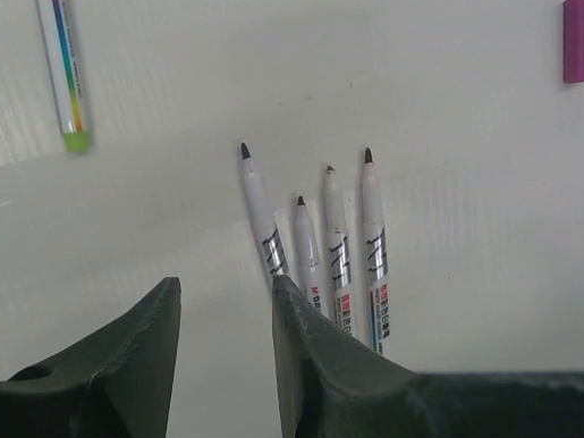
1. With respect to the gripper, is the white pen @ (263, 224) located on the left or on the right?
right
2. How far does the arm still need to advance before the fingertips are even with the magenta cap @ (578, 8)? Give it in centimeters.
13.3 centimeters
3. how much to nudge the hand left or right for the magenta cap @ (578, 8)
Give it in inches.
right: 6.6 inches
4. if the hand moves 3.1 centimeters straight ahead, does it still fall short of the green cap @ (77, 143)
yes
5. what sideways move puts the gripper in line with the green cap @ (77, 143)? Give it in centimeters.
left: 6.0 centimeters
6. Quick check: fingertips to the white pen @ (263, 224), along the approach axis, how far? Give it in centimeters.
5.0 centimeters
